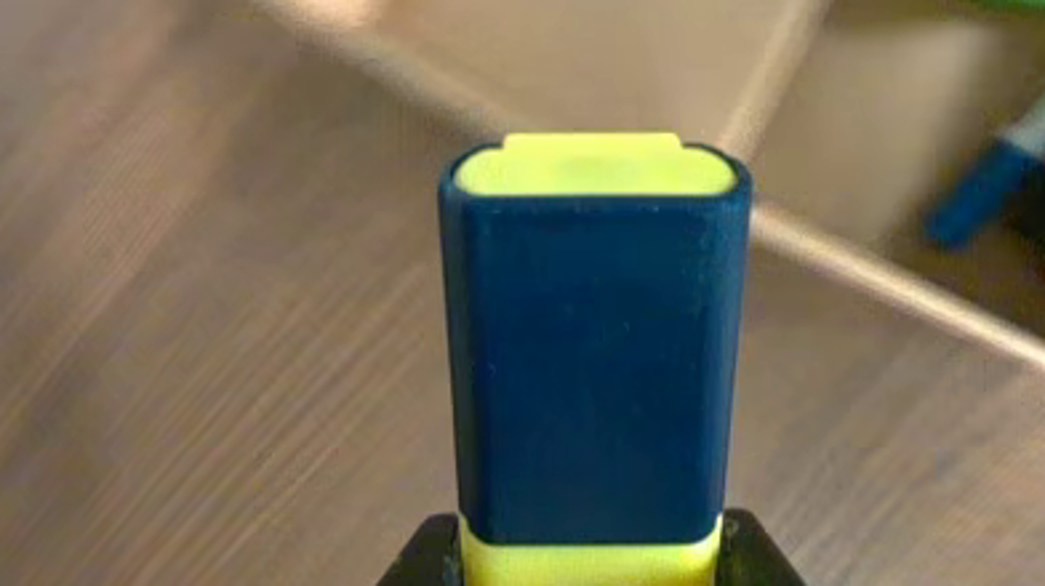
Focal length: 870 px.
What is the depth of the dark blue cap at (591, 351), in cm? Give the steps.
Physical size ≈ 2.3 cm
Endpoints: (451, 354), (734, 348)
Apparent size = √((734 - 451)² + (354 - 348)²) = 283 px
Distance from the camera = focal length × physical size / apparent size = 870 × 2.3 / 283 = 7.1 cm
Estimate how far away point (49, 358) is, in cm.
34.2
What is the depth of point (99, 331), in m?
0.338
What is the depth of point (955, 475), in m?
0.300
